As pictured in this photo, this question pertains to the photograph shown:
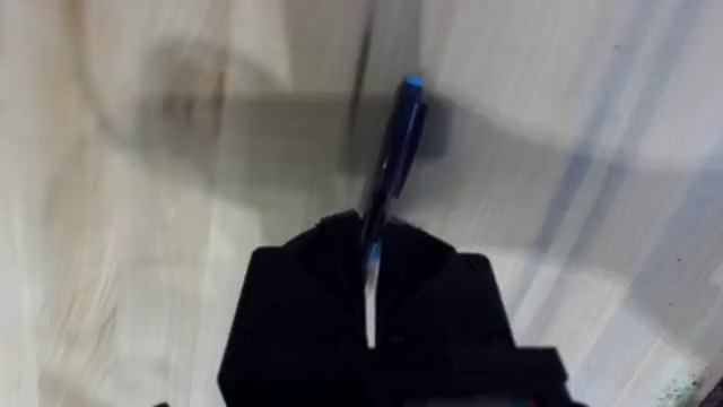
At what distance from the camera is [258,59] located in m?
0.18

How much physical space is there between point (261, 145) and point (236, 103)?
0.071 feet

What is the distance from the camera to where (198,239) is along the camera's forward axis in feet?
0.70

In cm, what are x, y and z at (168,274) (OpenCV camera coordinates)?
(-10.5, 4.1, 22.0)

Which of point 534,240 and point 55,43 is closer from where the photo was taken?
point 55,43

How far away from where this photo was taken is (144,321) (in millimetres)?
233

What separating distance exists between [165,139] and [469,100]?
141 mm

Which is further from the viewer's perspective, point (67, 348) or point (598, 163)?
point (67, 348)

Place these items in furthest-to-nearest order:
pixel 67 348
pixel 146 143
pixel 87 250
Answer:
pixel 67 348 > pixel 87 250 > pixel 146 143

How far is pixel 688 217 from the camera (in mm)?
221

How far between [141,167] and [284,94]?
77 millimetres

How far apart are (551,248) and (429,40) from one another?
0.13 meters

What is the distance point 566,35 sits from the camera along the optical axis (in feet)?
0.59

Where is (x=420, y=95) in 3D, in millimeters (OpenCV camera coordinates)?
(25, -45, 184)

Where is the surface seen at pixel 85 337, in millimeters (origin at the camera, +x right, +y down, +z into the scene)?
(-160, 80, 236)

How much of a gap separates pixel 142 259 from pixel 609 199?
0.24m

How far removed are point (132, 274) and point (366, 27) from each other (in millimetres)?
173

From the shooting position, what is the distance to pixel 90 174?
196 mm

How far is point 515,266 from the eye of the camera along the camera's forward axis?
0.23 metres

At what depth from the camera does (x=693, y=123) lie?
0.657 feet

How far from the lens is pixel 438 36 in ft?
0.58

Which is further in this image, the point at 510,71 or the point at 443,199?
the point at 443,199

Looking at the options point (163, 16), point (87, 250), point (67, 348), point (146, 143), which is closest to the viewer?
point (163, 16)
